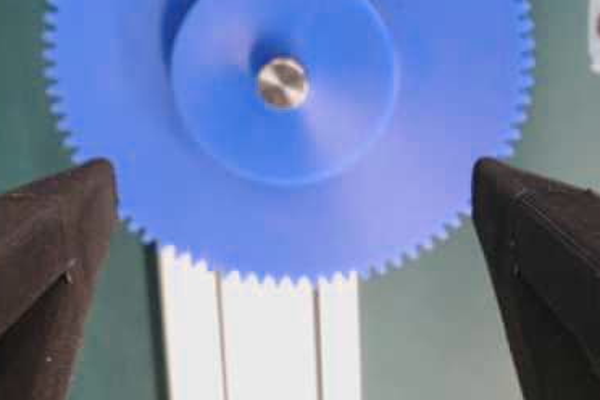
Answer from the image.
Would you mind estimating how wide the grey metal shaft is? In millimetres, please. No need to be exact. Answer: 12
Checking: how far is the grey metal shaft from my camera right now? In millimetres, please. No need to be exact. Answer: 250
What's the camera's distance to the small gear? In millimetres, please. No need to be exact. Answer: 263
